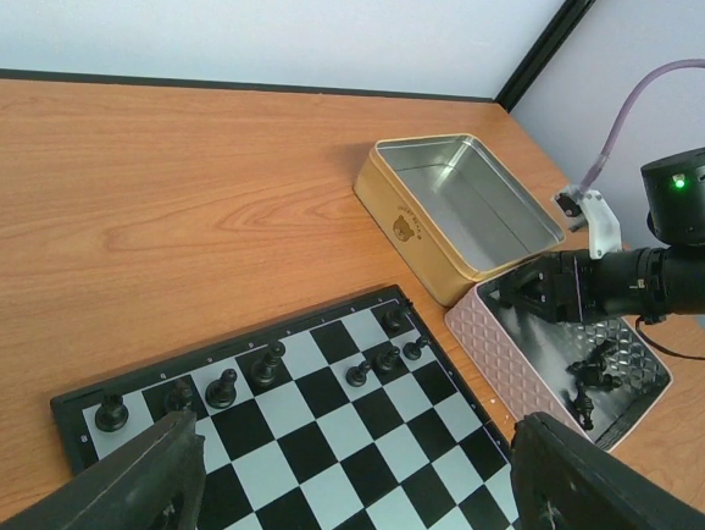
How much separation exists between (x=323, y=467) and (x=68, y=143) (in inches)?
13.41

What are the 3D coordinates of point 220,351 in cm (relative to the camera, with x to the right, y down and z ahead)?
(-9.1, 5.9, 32.9)

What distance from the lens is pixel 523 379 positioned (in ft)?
1.331

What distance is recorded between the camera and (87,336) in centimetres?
31.3

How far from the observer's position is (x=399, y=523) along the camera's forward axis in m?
0.303

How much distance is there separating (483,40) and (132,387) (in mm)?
722

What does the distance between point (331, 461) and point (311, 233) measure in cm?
21.8

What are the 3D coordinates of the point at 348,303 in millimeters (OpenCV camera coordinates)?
(-4, 32, 402)

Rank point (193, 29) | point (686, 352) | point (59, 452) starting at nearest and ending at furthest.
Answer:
point (59, 452), point (193, 29), point (686, 352)

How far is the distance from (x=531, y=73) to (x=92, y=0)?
0.700 metres

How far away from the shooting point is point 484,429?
377mm

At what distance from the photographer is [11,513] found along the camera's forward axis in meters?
0.243

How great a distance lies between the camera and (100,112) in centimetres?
44.5

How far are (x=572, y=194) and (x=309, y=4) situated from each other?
0.369 meters

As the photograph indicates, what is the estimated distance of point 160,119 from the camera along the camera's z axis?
472mm

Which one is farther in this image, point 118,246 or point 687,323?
point 687,323

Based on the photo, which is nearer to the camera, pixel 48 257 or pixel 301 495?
pixel 301 495

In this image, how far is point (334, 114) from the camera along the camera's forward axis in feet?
1.991

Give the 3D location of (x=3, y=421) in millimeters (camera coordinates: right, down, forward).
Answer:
(-198, 89, 266)

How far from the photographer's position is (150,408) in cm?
28.7

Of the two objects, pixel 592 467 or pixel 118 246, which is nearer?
pixel 592 467

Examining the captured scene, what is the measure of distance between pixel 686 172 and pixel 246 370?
0.337 m

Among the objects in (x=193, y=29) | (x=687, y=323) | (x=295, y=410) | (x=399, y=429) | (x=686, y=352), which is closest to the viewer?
(x=295, y=410)
